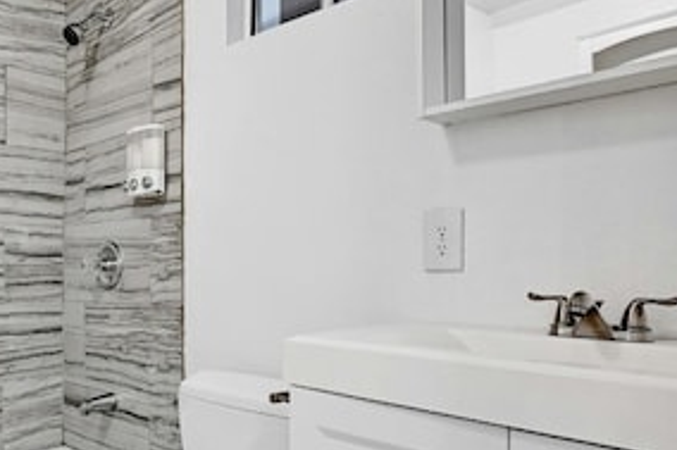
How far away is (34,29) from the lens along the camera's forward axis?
2.26 meters

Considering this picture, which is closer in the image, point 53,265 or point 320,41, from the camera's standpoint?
point 320,41

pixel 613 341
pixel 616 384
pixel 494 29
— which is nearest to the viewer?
pixel 616 384

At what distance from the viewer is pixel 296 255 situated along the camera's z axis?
65.0 inches

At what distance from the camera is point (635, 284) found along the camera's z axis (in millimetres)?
1212

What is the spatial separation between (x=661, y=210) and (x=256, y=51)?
1.05 m

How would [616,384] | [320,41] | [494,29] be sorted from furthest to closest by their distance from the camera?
[320,41], [494,29], [616,384]

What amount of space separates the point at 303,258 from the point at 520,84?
637 millimetres

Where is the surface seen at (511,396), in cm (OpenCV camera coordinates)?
(22, 23, 89)

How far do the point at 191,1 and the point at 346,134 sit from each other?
2.54ft

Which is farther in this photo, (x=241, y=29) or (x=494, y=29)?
(x=241, y=29)

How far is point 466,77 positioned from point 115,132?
1.29 metres

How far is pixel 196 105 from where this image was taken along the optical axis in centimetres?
191

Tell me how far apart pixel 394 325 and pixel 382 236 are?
213mm

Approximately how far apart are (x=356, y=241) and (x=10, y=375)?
1.46m

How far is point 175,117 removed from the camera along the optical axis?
6.42 ft

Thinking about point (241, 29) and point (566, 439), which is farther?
point (241, 29)

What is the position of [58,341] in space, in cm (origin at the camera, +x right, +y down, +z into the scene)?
(-112, 46, 225)

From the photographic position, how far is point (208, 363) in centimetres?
181

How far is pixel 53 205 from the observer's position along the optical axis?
7.48 ft

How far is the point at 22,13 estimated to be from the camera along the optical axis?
2220 mm

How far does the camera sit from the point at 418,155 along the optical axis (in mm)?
1462

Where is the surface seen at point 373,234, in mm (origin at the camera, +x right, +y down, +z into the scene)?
(63, 27, 1516)
